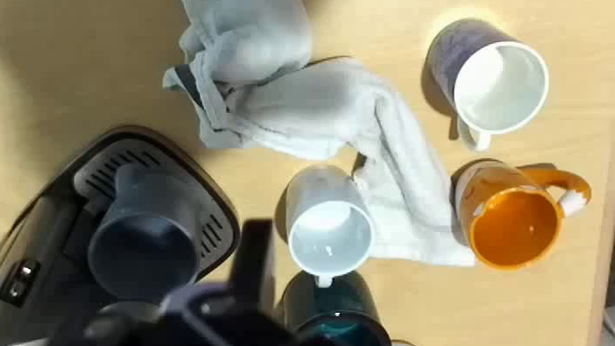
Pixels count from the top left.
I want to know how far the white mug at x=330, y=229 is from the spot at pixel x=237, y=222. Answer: Best guess: 10.7 cm.
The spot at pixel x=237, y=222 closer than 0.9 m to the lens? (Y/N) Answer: Y
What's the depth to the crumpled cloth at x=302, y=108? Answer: Estimated at 54.7 cm.
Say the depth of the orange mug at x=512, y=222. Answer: Maybe 61.8 cm.
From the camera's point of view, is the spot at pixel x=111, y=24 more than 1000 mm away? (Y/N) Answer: N
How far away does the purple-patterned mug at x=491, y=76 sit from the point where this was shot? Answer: About 57.0 cm from the camera.
